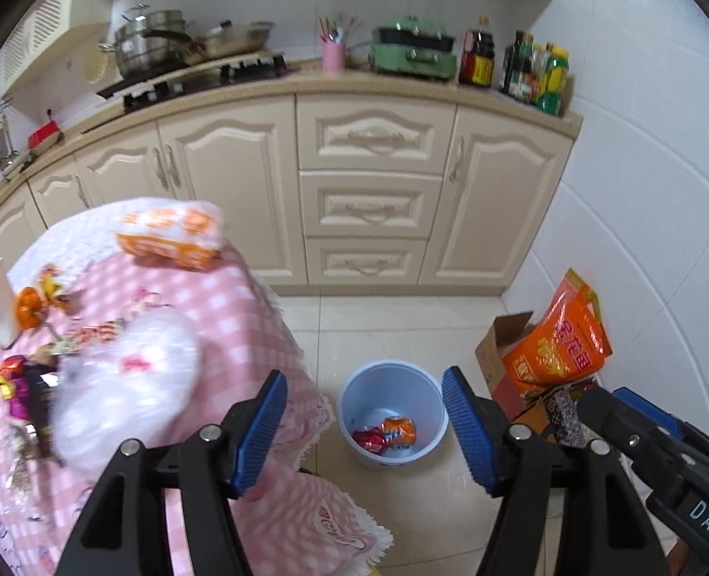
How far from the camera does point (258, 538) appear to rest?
11.5 cm

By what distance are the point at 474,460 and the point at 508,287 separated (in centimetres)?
121.9

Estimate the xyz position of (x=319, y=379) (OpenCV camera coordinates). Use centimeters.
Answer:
(-11.5, 29.4, 91.9)

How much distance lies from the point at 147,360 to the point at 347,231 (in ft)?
2.70

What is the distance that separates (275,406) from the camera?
3.98 inches

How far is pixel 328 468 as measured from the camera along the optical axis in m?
0.72

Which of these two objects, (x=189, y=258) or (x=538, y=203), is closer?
(x=189, y=258)

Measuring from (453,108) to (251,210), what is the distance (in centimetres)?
64.0

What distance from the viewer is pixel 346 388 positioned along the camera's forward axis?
0.62m

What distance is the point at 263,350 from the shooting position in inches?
7.81

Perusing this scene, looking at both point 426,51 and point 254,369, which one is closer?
point 254,369

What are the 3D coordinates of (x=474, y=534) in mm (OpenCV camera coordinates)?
(336, 694, 560)

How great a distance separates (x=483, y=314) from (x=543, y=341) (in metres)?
0.40

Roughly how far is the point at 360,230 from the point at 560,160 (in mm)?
698

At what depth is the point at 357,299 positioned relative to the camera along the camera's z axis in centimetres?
114.9

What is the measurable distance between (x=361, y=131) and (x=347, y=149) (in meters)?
0.06

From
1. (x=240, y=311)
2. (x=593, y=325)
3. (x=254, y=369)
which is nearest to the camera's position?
(x=254, y=369)

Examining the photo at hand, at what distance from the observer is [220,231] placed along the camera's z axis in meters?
0.21

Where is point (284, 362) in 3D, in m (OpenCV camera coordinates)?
(-0.061, 0.065, 0.247)

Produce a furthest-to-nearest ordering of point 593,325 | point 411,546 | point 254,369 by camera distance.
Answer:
point 593,325 > point 411,546 > point 254,369

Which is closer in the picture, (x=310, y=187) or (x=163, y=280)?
(x=163, y=280)

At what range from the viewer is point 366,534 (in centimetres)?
24.8

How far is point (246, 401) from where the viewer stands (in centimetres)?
9.3
